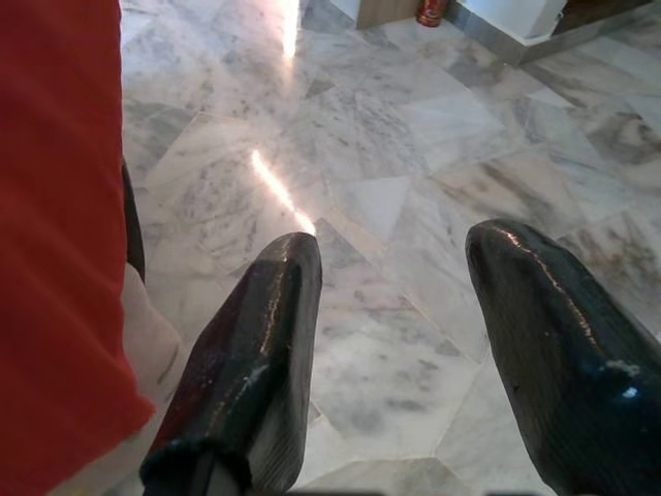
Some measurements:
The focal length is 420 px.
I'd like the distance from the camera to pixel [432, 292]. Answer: 98.1 centimeters
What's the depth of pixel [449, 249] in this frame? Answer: 106.0 centimeters
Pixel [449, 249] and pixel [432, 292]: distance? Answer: 14.4 centimeters
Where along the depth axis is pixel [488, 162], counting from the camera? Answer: 128.3 centimeters
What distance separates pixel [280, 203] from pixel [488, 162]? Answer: 66.8 centimeters
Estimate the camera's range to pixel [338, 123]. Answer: 128.8 centimeters
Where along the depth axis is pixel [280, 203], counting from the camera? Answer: 107.1 centimeters
